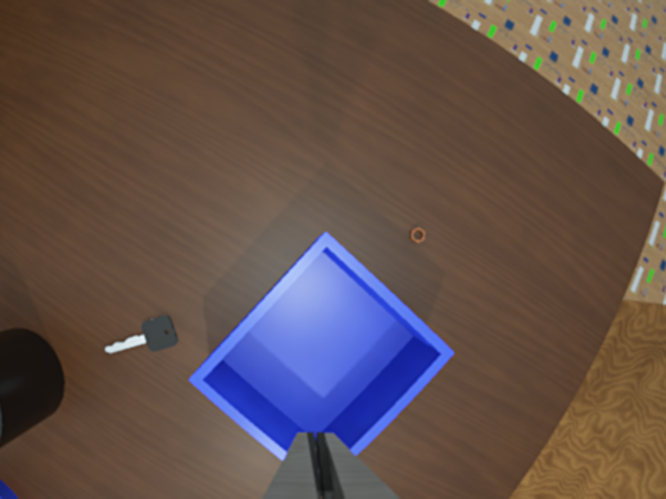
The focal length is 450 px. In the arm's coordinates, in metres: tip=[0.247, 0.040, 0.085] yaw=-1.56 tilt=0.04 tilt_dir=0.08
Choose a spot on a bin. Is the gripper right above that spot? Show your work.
Bin: at (322, 355)
Where the gripper would land: (302, 342)
Gap right in the image ≈ 0.014 m
Gap up in the image ≈ -0.008 m
Image right, in the arm's axes = (cos(yaw), sin(yaw)) = (cos(-1.56), sin(-1.56)) = (0.011, -1.000)
Image up, in the arm's axes = (-sin(yaw), cos(yaw)) = (1.000, 0.011)
Move = gap right × image right + gap up × image up = 0.014 × (0.011, -1.000) + (-0.008) × (1.000, 0.011) = (-0.008, -0.014) m
Target = tip + move = (0.247, 0.040) + (-0.008, -0.014) = (0.239, 0.026) m
Distance to move = √((-0.008)² + (-0.014)²) = 0.016 m
Lined up (within 0.02 m)? 0.016 < 0.02, so yes
